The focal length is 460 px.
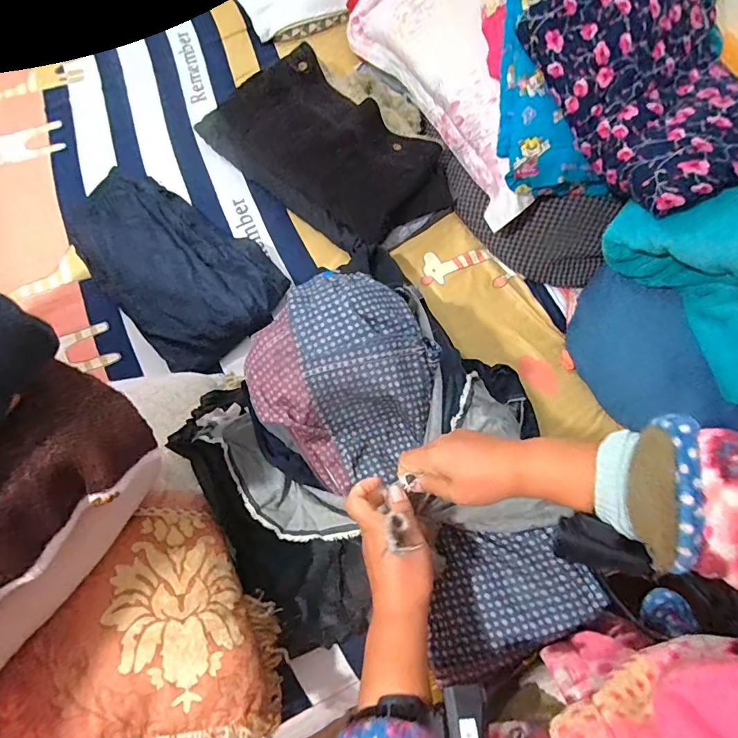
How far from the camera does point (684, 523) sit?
325 millimetres

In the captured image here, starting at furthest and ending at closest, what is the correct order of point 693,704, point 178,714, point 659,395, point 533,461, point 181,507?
point 659,395, point 181,507, point 178,714, point 533,461, point 693,704

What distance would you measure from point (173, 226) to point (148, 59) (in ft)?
2.08

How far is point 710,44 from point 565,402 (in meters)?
0.71

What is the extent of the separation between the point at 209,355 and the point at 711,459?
0.86 m

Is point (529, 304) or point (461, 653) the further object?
point (529, 304)

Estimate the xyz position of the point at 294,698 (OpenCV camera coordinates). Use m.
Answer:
(-0.126, 0.557, 0.782)

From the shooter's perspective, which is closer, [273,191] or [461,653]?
[461,653]

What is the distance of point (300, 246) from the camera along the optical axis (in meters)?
1.09

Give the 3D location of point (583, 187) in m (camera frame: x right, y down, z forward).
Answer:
(0.448, -0.378, 0.967)

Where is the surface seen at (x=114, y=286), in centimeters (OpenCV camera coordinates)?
(-55.3, -17.8, 100.5)

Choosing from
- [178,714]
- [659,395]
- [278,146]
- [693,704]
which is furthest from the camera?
[278,146]

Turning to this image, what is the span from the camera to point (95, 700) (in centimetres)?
54.5

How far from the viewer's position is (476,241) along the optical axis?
109.5 centimetres

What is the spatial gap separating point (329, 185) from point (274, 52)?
0.58 meters

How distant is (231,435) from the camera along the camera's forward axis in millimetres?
707

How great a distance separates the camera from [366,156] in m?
1.05

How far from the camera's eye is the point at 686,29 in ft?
2.70

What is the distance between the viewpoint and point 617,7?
2.650ft

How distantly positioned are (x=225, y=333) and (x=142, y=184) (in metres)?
0.42

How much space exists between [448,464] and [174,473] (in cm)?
47.4

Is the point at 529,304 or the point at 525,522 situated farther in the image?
the point at 529,304

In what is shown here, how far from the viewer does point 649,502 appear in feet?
1.12
